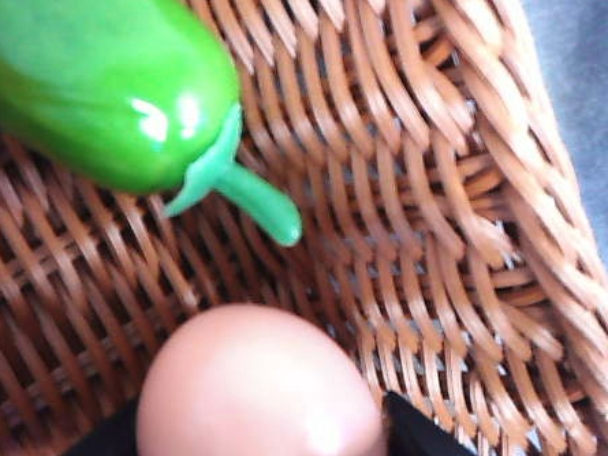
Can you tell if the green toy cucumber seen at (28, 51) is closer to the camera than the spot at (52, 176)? yes
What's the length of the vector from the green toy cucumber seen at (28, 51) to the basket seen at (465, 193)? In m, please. Best guess: 0.069 m.
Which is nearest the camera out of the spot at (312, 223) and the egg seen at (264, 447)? The egg seen at (264, 447) is closest.
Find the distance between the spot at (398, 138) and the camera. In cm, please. Around 10.6 cm.
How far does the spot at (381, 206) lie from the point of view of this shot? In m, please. It's roughly 0.114 m from the lens.
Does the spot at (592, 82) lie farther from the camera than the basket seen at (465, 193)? yes
